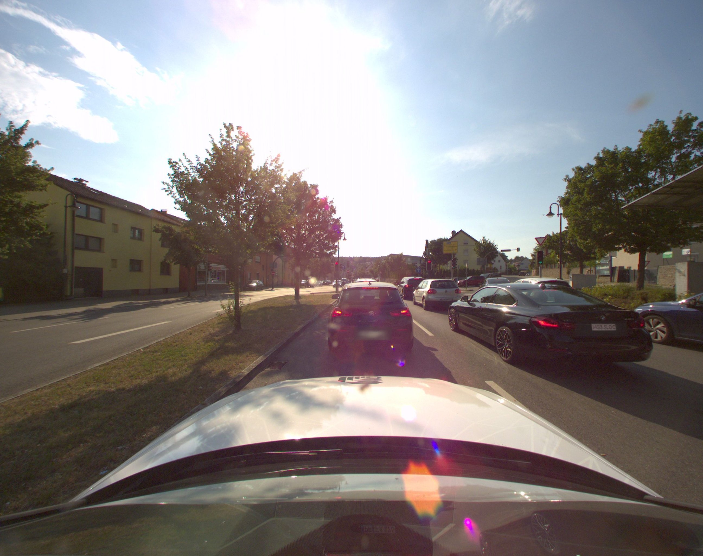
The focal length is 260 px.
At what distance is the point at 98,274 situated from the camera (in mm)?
19620

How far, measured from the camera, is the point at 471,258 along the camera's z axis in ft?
222

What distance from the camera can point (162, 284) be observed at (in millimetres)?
25800

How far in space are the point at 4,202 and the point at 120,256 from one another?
36.8 ft

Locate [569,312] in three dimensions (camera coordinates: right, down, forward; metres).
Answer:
(3.09, 0.52, 3.82)

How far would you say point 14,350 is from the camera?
590 centimetres

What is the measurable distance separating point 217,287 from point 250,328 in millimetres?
32720

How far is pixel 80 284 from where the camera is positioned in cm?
1846

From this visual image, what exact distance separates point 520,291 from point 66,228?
83.5 feet

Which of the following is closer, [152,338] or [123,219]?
[152,338]

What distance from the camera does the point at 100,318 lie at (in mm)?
10912

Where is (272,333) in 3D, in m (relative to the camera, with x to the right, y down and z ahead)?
(-2.16, 1.44, 6.75)

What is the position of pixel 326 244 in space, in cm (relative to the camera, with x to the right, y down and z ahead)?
(-214, -225, 1878)

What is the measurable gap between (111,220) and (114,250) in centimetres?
229

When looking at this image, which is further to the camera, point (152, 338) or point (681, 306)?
point (152, 338)

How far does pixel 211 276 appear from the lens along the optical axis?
37.5m

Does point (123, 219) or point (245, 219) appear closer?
point (245, 219)

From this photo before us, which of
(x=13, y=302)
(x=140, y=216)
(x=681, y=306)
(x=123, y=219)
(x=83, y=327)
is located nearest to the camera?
(x=681, y=306)

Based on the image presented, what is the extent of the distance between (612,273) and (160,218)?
182 ft

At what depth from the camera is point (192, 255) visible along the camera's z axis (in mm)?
22554

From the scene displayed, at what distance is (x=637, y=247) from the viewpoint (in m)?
13.5

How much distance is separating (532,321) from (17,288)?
24705 mm

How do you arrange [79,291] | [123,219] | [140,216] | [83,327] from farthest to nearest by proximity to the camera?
1. [140,216]
2. [123,219]
3. [79,291]
4. [83,327]
